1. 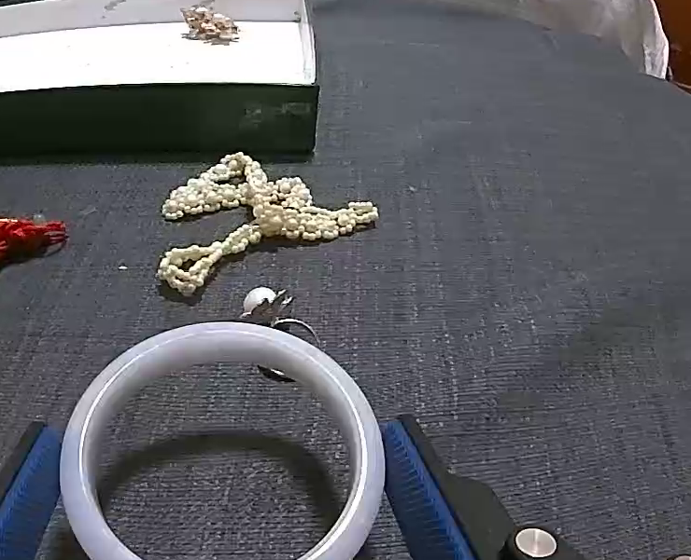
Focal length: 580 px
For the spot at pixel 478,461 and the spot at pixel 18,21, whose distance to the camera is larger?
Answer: the spot at pixel 18,21
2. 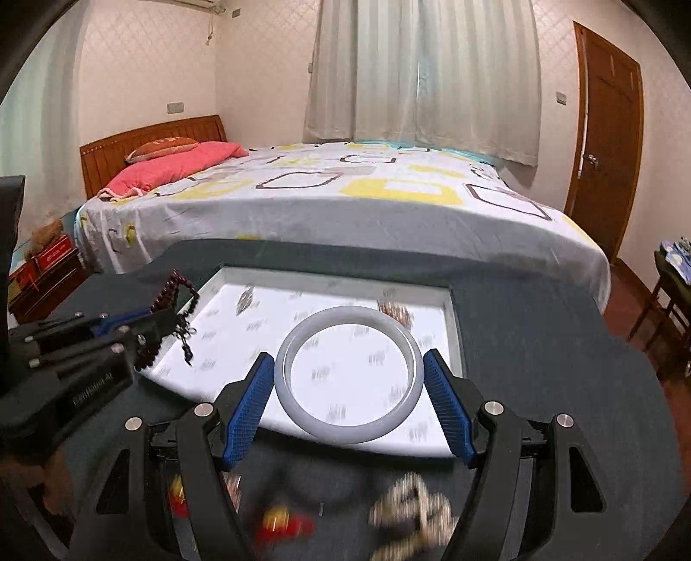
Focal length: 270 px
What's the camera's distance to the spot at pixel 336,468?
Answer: 17.1 cm
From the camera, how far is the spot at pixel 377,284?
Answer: 32.8 cm
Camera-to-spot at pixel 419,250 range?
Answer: 48.0 cm
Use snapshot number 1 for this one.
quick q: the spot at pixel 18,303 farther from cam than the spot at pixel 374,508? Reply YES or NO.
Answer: YES
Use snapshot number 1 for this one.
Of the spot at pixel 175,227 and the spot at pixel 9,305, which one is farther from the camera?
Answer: the spot at pixel 175,227
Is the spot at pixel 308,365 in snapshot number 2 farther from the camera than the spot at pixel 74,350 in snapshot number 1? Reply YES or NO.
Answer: YES
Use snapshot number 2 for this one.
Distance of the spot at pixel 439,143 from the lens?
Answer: 148.5 cm
